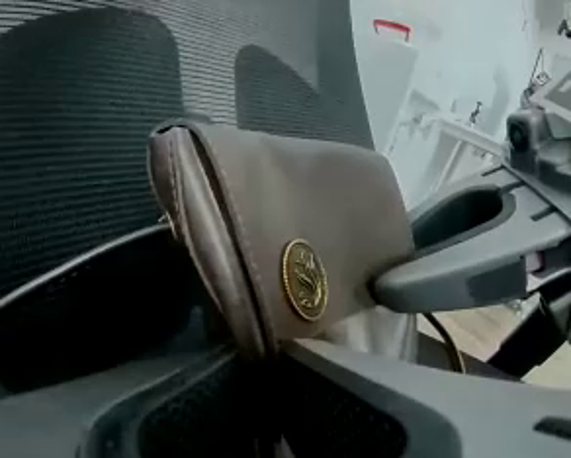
[INFO] thin dark strap visible: Yes
[INFO] lens-to-surface at <505, 245> distance: 12.1 cm
[INFO] the surface at <18, 271> observed depth: 10.3 cm
